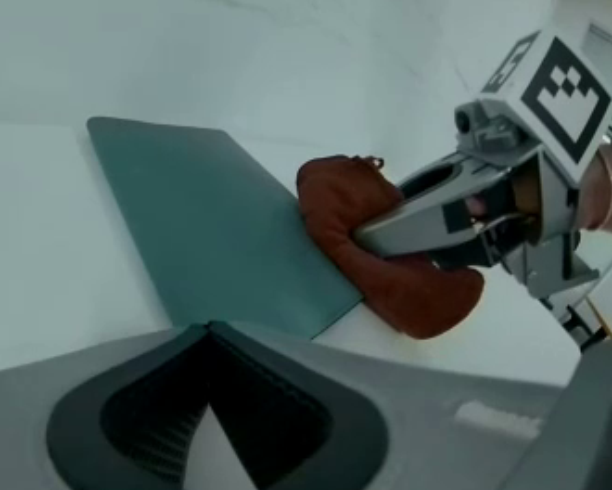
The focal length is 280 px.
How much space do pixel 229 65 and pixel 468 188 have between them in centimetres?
24.7

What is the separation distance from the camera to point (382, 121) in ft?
1.905

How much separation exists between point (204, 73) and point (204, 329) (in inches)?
9.90

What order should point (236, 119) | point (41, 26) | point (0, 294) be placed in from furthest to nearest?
1. point (236, 119)
2. point (41, 26)
3. point (0, 294)

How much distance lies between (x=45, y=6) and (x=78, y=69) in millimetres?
59

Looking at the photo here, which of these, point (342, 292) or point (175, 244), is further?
point (342, 292)

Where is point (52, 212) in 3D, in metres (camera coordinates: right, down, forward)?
(-0.135, -0.012, 0.111)

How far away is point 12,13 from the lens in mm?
79

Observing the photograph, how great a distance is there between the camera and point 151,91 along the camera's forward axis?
0.676 ft

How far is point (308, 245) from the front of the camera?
0.211 m

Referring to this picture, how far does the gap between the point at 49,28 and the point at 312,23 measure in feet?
0.958

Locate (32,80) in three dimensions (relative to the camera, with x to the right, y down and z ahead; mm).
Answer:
(-204, -122, 122)

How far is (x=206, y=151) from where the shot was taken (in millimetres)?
223

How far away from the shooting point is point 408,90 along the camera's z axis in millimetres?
576

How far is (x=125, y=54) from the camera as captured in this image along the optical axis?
0.544 feet

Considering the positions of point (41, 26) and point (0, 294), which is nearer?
point (0, 294)

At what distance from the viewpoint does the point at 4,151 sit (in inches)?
4.19

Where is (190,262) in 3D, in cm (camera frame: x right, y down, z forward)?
(-6.0, 1.1, 14.0)

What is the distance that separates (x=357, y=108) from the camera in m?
0.478

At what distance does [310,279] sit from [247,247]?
47 mm

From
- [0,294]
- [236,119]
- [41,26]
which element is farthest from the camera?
[236,119]

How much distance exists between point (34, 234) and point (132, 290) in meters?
0.060

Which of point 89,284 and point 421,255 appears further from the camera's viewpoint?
point 421,255
